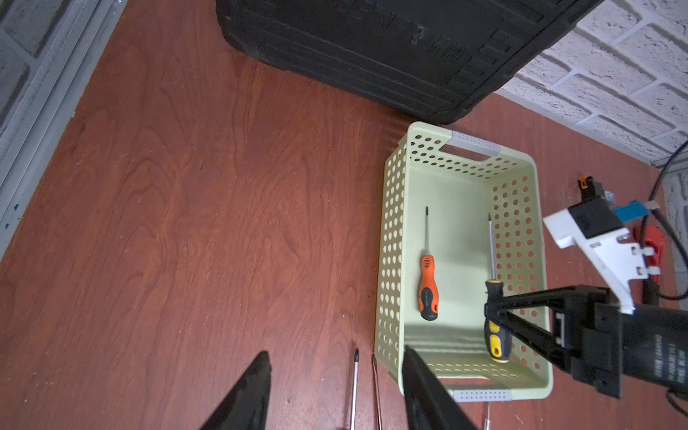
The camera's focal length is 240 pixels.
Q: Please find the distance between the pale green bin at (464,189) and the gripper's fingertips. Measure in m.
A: ~0.391 metres.
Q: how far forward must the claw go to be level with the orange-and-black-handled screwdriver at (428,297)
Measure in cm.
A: ~18.6 centimetres.
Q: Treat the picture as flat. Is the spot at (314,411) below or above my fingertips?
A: Below.
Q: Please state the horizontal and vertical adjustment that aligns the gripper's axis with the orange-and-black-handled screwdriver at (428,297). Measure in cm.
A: Right: 12.1 centimetres / down: 15.4 centimetres.
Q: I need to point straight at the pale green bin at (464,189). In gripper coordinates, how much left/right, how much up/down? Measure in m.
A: Right: 0.212 metres / down: 0.056 metres.
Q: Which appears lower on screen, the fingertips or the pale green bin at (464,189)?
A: The fingertips.
